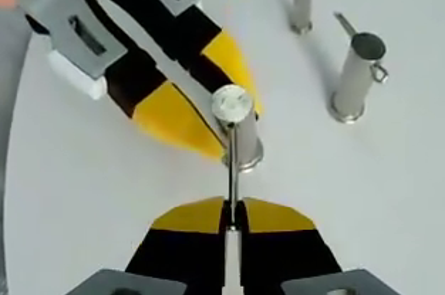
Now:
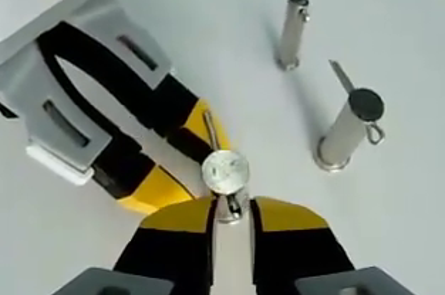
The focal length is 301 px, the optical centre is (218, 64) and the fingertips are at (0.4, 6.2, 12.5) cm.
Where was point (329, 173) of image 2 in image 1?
[344, 124]
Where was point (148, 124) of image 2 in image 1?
[170, 53]
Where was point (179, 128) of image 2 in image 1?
[199, 54]
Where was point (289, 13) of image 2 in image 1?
out of view
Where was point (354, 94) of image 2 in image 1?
[357, 37]
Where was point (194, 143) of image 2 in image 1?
[211, 72]
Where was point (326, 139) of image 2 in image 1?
[338, 93]
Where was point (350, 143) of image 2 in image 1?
[360, 91]
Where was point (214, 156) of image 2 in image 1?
[226, 88]
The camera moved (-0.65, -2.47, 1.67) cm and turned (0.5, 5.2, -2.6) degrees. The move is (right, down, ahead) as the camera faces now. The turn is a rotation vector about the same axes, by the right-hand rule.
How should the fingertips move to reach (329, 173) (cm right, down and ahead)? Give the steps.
In image 1: (344, 124)
Lens distortion: too large to triangulate
Depth ≈ 17.2 cm
Right of the camera ≈ 7.0 cm
Down from the camera ≈ 6.9 cm
Offset = (right, down, depth) - fingertips = (7.0, 6.9, 17.2) - (0.4, 6.2, 12.5) = (6.6, 0.7, 4.7) cm
Between the fingers? no
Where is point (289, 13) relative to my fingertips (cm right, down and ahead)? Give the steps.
In image 1: out of view, so can't triangulate
Depth ≈ 18.4 cm
Right of the camera ≈ 4.5 cm
Down from the camera ≈ -3.2 cm
Offset = (right, down, depth) - fingertips = (4.5, -3.2, 18.4) - (0.4, 6.2, 12.5) = (4.1, -9.4, 5.9) cm
Between the fingers? no
